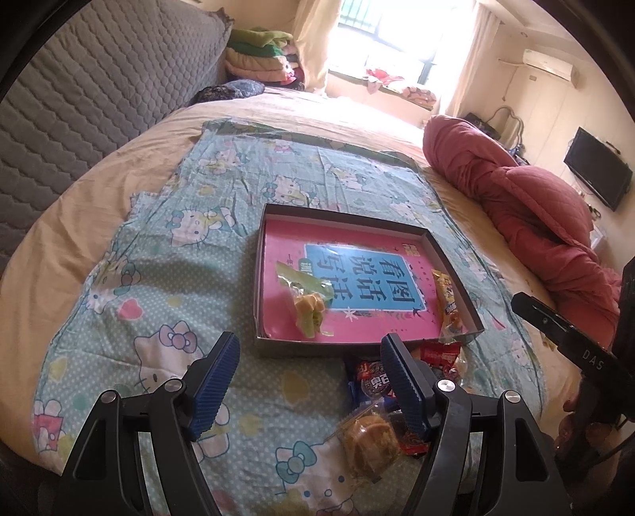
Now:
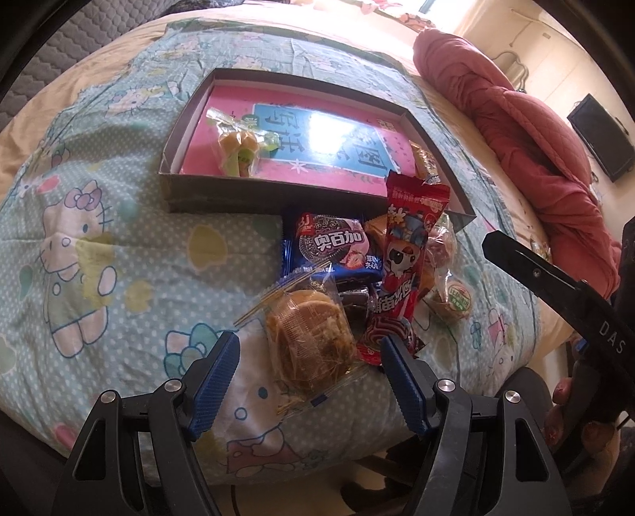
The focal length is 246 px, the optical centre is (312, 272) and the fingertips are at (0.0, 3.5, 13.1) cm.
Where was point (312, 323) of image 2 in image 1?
[375, 437]
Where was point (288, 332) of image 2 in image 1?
[361, 445]
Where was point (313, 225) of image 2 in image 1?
[369, 371]
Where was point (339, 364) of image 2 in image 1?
[390, 458]
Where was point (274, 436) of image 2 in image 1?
[348, 504]
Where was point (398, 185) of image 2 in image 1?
[427, 348]
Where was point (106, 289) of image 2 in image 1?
[223, 420]
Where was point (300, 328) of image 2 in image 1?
[368, 441]
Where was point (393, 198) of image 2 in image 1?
[424, 357]
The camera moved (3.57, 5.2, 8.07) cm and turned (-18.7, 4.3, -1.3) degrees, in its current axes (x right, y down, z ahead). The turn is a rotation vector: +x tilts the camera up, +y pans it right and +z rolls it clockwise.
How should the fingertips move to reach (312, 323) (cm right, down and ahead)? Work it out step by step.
In image 1: (375, 437)
Lens distortion: too large to triangulate
Estimated depth ~ 12.3 cm
Right of the camera = (x - centre x) * depth / focal length = (312 - 312) * 12.3 / 246 = 0.0 cm
Down from the camera = (y - centre y) * depth / focal length = (323 - 272) * 12.3 / 246 = 2.6 cm
From the fingertips = (right, down, depth) - fingertips = (0.0, 2.6, 12.3) - (0.0, 3.5, 13.1) = (0.0, -0.9, -0.8) cm
Is that point where the fingertips would close? maybe
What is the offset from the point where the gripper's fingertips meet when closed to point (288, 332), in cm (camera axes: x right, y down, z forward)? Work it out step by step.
In image 1: (361, 445)
Lens distortion: too large to triangulate
Estimated depth ~ 12.0 cm
Right of the camera = (x - centre x) * depth / focal length = (288 - 312) * 12.0 / 246 = -1.2 cm
Down from the camera = (y - centre y) * depth / focal length = (332 - 272) * 12.0 / 246 = 2.9 cm
From the fingertips = (right, down, depth) - fingertips = (-1.2, 2.9, 12.0) - (0.0, 3.5, 13.1) = (-1.2, -0.6, -1.1) cm
Is that point where the fingertips would close? yes
